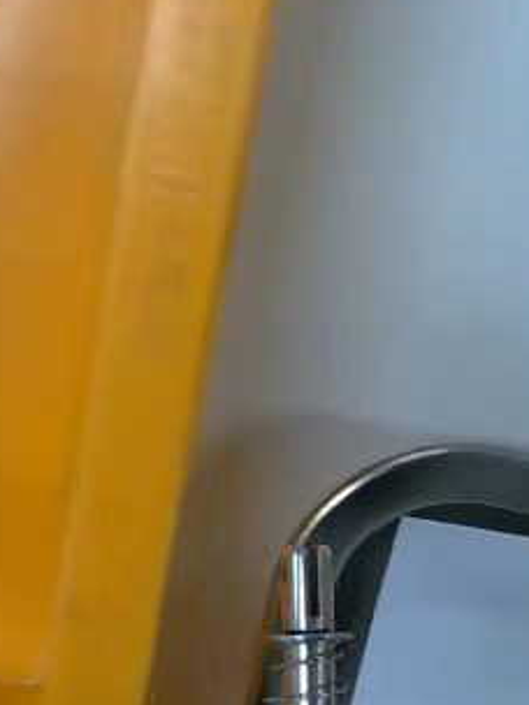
[INFO] the spot at pixel [409, 38] range from camera: 19.6 cm
[INFO] the spot at pixel [177, 569] observed depth: 21.2 cm
[INFO] the spot at pixel [302, 513] depth (from camera): 21.1 cm
[INFO] depth of the spot at pixel [15, 256]: 20.0 cm
[INFO] the spot at pixel [430, 671] depth value: 21.6 cm
[INFO] estimated 3D distance, the spot at pixel [409, 38] to the spot at pixel [15, 256]: 9.5 cm
[INFO] est. distance the spot at pixel [59, 82] to the spot at pixel [430, 671]: 15.8 cm
[INFO] depth at the spot at pixel [240, 546]: 21.2 cm
